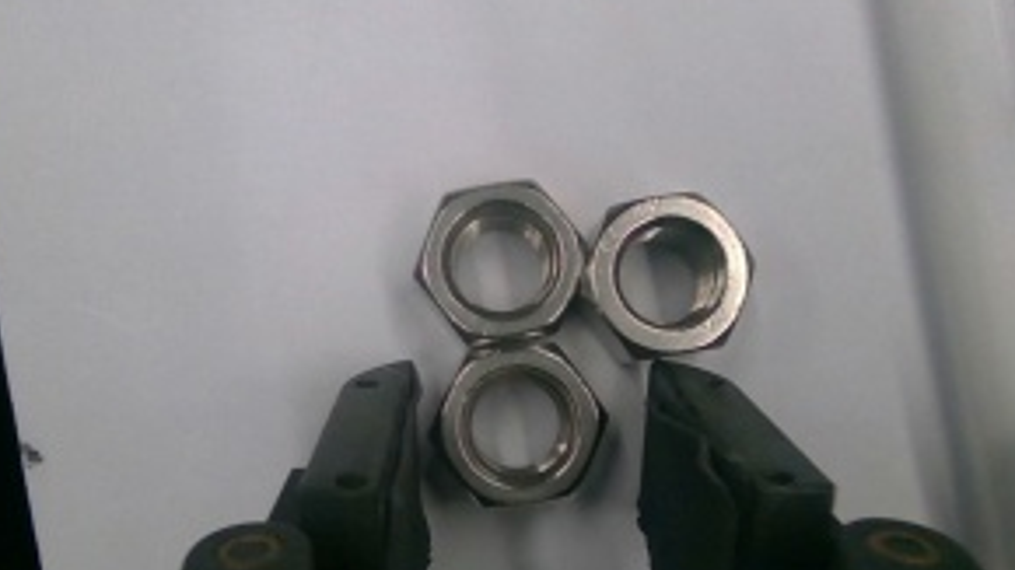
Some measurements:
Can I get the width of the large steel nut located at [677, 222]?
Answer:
2cm
